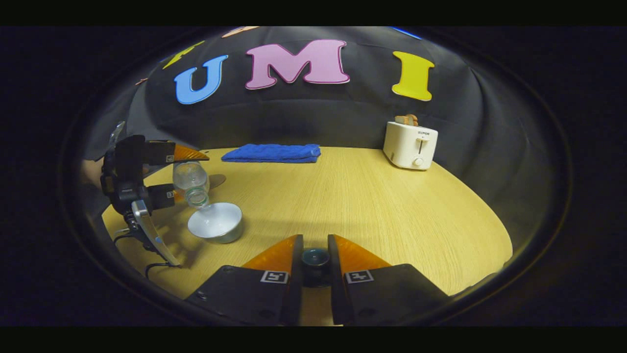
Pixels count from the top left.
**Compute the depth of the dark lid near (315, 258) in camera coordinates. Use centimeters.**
It's roughly 11.2 cm from the lens.

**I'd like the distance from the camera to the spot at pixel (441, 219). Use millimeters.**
Estimated at 247 mm.

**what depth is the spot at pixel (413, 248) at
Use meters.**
It's about 0.199 m away.

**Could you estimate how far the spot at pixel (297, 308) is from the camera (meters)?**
Its depth is about 0.054 m.

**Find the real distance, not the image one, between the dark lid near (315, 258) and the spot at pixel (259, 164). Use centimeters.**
They're about 47.1 cm apart.

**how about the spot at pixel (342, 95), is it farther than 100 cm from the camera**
no

